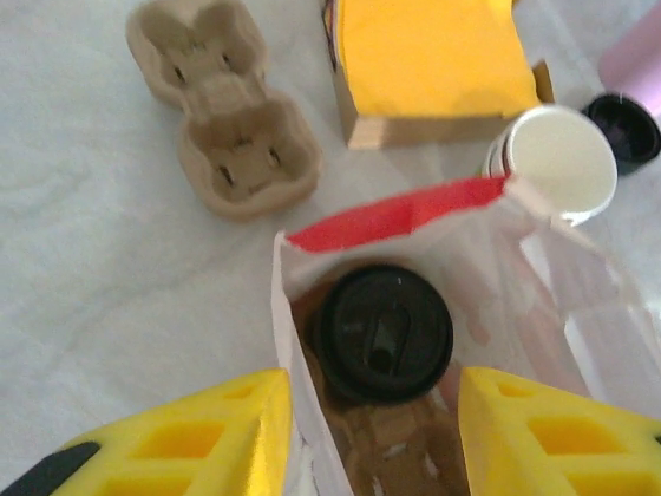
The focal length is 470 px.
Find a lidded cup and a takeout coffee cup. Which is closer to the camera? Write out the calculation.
Lidded cup: at (381, 331), depth ≈ 28.0 cm
Takeout coffee cup: at (568, 157), depth ≈ 33.7 cm
Compare the depths: 28.0 < 33.7
Answer: lidded cup
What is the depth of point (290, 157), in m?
0.40
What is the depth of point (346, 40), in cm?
46.0
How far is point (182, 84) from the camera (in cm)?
41.2
